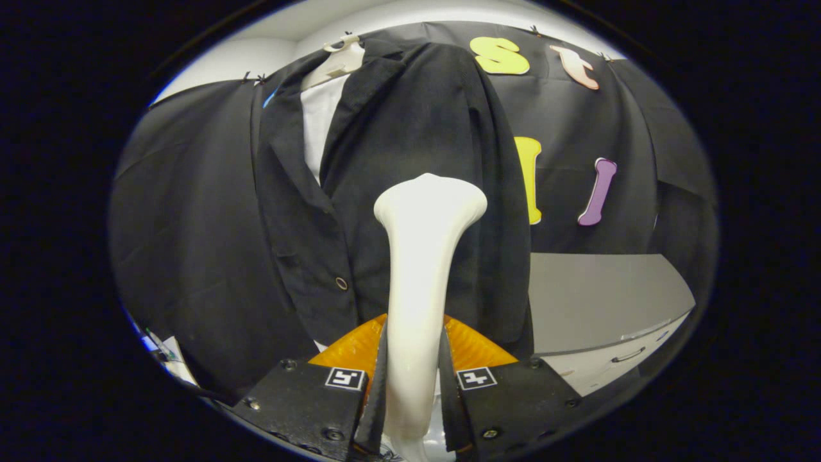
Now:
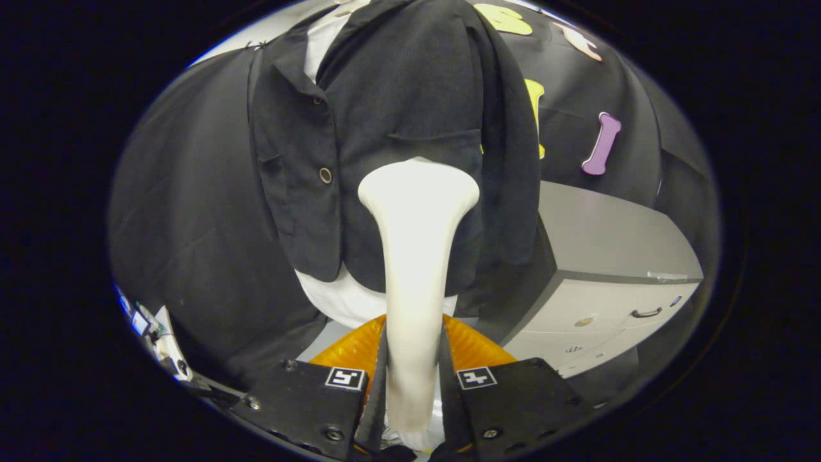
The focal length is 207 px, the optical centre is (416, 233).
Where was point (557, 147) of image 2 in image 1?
[552, 208]
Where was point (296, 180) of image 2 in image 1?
[313, 279]
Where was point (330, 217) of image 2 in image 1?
[348, 315]
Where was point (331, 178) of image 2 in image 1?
[347, 287]
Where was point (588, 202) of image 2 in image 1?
[577, 278]
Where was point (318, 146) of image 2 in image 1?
[332, 258]
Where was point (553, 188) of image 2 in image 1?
[543, 258]
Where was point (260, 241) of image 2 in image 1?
[269, 295]
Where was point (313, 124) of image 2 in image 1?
[324, 235]
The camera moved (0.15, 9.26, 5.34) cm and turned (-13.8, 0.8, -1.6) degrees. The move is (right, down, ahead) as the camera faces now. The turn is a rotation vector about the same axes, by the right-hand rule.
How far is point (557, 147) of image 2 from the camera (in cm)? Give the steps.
In image 1: (552, 208)
Lens distortion: too large to triangulate
Depth ≈ 46.4 cm
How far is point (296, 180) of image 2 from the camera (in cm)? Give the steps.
In image 1: (313, 279)
Lens distortion: too large to triangulate
Depth ≈ 24.4 cm
